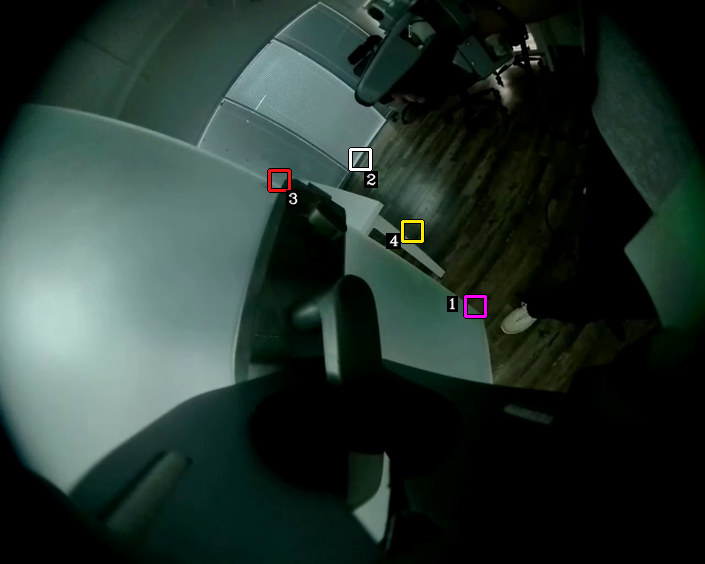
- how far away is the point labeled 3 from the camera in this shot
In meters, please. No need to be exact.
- 2.0 m
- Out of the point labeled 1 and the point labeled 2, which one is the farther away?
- The point labeled 2
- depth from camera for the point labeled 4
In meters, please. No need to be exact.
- 1.2 m
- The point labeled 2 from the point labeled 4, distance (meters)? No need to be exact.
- 1.8 m
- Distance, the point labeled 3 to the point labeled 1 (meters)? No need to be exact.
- 2.6 m
